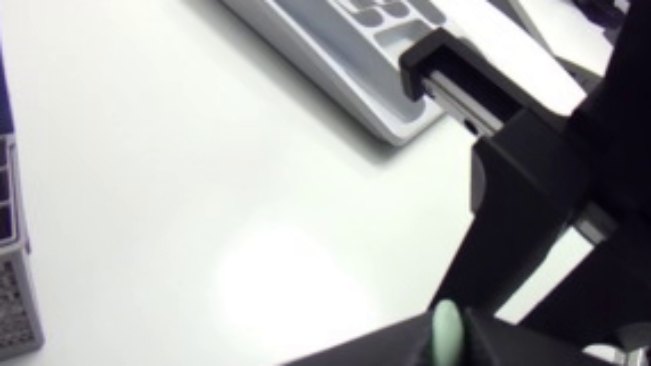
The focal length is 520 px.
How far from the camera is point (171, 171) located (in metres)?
0.400

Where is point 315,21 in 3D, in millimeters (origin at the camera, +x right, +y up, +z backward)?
(-17, 186, -580)

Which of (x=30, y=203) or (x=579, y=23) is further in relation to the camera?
(x=579, y=23)

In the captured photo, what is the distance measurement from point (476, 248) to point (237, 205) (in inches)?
11.70

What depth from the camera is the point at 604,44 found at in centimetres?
111.9

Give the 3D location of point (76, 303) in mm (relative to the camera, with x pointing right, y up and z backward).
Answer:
(-167, -75, -305)

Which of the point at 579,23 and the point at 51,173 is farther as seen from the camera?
the point at 579,23

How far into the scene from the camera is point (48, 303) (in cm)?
29.6

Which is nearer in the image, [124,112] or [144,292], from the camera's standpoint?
[144,292]

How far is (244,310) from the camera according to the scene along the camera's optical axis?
0.350 meters

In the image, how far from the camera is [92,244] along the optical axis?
336 mm

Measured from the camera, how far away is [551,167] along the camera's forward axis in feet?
0.407

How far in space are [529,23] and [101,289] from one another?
3.183 ft

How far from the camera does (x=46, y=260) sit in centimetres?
31.4

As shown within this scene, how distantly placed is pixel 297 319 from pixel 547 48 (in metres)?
0.811

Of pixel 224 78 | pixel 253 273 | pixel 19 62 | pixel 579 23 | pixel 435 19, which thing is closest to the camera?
pixel 253 273

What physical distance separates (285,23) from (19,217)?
1.180 feet

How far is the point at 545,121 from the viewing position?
133mm

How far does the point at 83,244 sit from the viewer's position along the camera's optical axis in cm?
33.2

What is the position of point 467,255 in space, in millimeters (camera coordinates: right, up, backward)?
(37, -19, -130)

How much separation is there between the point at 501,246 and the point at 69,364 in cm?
27.5

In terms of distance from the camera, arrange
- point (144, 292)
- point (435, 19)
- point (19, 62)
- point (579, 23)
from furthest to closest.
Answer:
point (579, 23) > point (435, 19) > point (19, 62) > point (144, 292)

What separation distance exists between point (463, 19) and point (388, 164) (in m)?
0.436
